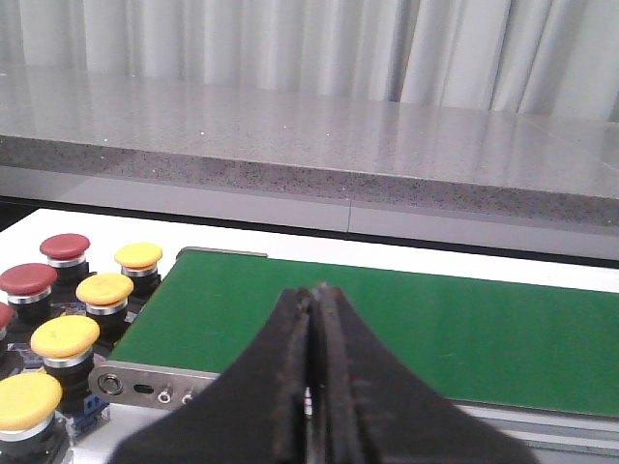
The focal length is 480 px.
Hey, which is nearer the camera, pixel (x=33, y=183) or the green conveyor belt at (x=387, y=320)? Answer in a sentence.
Of the green conveyor belt at (x=387, y=320) and pixel (x=33, y=183), the one nearer the lens is the green conveyor belt at (x=387, y=320).
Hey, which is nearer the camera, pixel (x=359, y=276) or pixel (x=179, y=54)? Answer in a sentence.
Of pixel (x=179, y=54) and pixel (x=359, y=276), the one nearer the lens is pixel (x=359, y=276).
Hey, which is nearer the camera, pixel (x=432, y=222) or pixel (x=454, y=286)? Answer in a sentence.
Of pixel (x=454, y=286) and pixel (x=432, y=222), the one nearer the lens is pixel (x=454, y=286).
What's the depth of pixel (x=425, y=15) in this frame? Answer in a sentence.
The depth of pixel (x=425, y=15) is 104.9 centimeters.
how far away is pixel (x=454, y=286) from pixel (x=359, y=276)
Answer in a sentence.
From pixel (x=359, y=276) to pixel (x=454, y=286) it is 8.0 centimeters.
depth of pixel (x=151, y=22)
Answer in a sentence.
From the look of it, pixel (x=151, y=22) is 103.2 centimeters from the camera.
